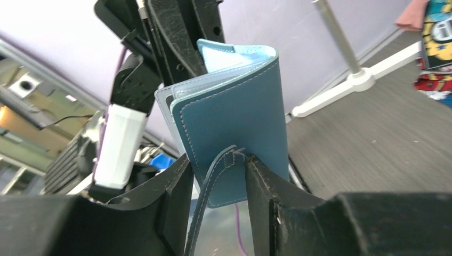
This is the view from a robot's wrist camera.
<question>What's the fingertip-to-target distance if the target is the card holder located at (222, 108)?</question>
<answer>47 mm.</answer>
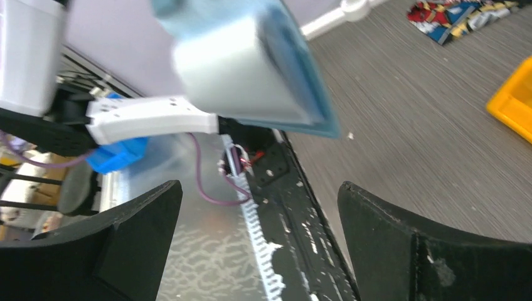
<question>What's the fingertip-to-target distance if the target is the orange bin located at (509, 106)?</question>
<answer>347 mm.</answer>
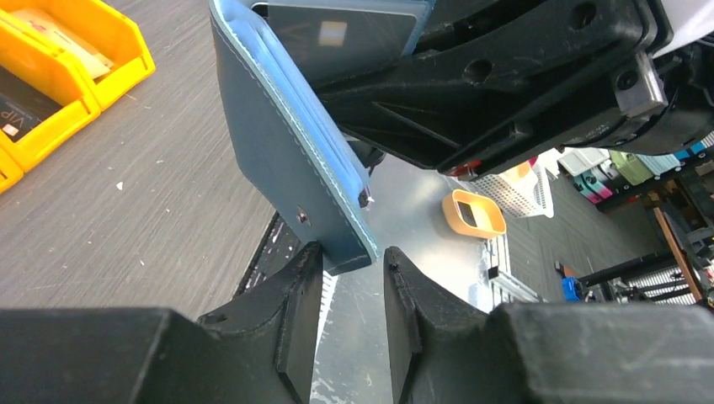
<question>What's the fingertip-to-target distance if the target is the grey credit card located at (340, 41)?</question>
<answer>78 mm.</answer>
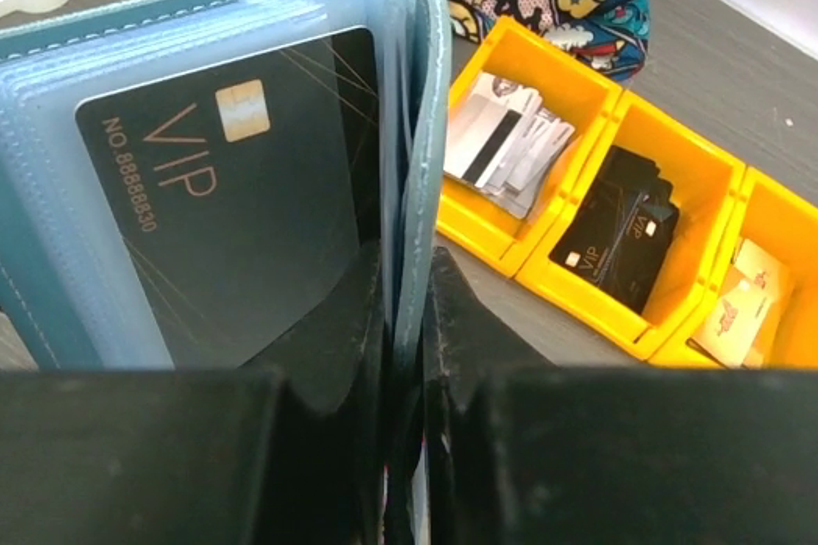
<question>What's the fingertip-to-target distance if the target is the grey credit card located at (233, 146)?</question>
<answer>45 mm.</answer>
